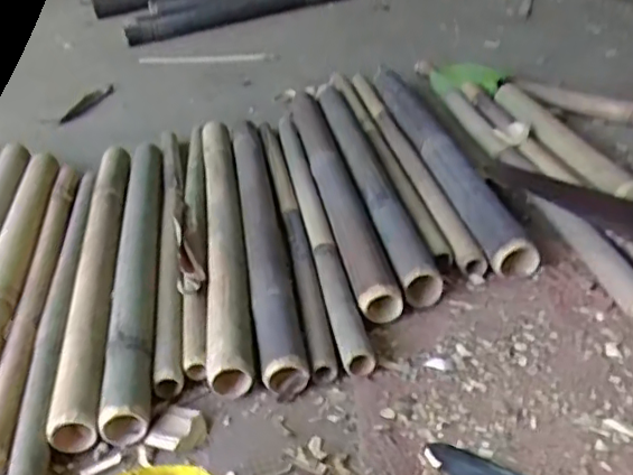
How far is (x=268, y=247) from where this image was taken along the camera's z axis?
86.9cm

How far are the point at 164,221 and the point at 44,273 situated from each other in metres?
0.183

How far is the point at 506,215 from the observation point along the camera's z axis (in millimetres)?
840

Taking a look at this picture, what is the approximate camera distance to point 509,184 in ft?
3.237

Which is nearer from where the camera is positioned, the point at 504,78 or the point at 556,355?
the point at 556,355

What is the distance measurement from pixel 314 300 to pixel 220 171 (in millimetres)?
377

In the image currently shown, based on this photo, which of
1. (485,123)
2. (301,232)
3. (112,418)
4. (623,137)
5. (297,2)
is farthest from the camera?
(297,2)

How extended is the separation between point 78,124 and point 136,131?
0.627ft

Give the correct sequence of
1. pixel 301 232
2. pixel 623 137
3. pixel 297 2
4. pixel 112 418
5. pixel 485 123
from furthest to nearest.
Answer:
1. pixel 297 2
2. pixel 485 123
3. pixel 623 137
4. pixel 301 232
5. pixel 112 418

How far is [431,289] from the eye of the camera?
0.772 metres

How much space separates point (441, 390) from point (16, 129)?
1177 mm

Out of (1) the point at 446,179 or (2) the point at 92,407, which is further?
(1) the point at 446,179

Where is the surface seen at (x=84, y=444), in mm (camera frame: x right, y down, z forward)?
(-235, 209, 666)

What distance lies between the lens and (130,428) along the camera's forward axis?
26.01 inches

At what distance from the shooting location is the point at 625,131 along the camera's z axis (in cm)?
105.1

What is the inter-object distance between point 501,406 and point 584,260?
248 millimetres

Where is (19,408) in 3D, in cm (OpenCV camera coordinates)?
(-30.6, 17.6, 67.8)

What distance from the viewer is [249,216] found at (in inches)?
36.76

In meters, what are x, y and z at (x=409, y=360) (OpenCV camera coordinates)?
(0.100, 0.132, 0.709)

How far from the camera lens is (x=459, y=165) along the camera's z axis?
0.963 m

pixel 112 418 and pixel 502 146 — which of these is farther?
pixel 502 146

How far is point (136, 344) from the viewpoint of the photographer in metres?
0.723

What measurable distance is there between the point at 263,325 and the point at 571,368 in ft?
1.079
